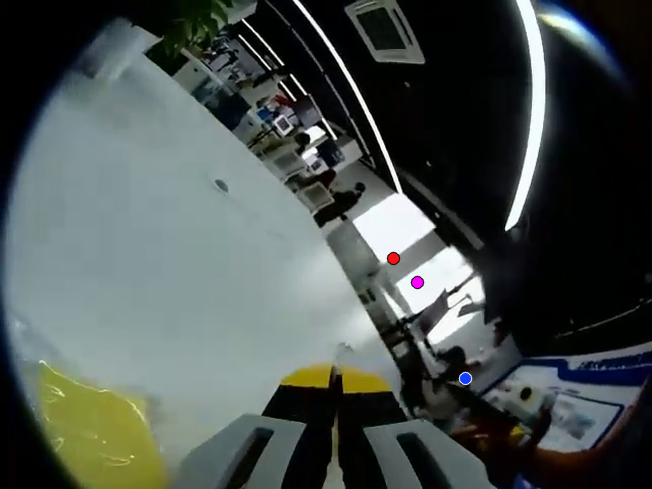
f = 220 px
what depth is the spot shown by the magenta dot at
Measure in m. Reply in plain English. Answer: It's 4.76 m away.
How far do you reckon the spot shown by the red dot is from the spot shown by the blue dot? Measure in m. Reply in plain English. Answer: Around 3.98 m, point to point.
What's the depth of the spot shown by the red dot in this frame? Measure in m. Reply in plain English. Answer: Approximately 5.19 m.
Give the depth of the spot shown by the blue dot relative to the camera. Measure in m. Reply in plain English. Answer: Its depth is about 1.39 m.
